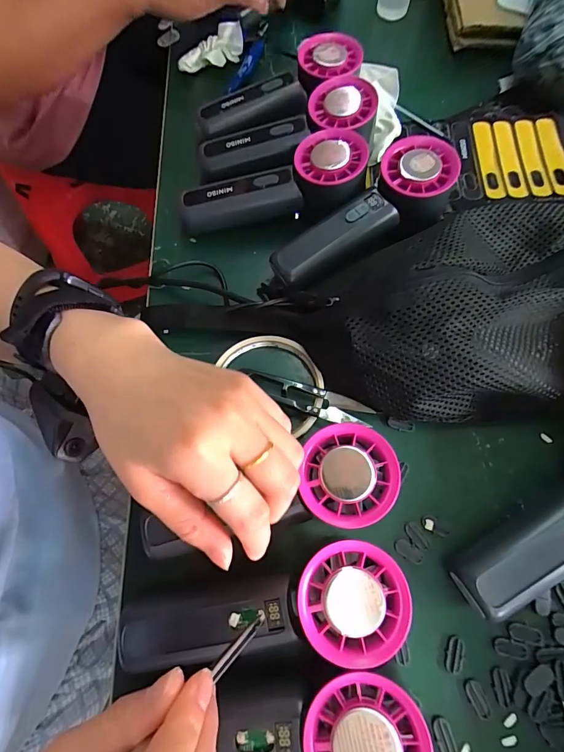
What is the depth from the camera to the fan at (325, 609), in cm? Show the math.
Edge pixels: (122, 615), (411, 608)
Real span parallel to the image plane: about 16.4 cm
Span in the image = sqrt((411 - 122)^2 + (615 - 608)^2) = 289 px
Focal length: about 380 px
Distance = focal length * real span / span in the image = 380 * 16.4 / 289 = 21.6 cm
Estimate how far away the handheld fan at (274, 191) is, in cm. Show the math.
Edge pixels: (185, 232), (368, 148)
Real span parallel to the image plane: about 16.8 cm
Span in the image = sqrt((368 - 185)^2 + (232 - 148)^2) = 201 px
Distance = focal length * real span / span in the image = 380 * 16.8 / 201 = 31.8 cm
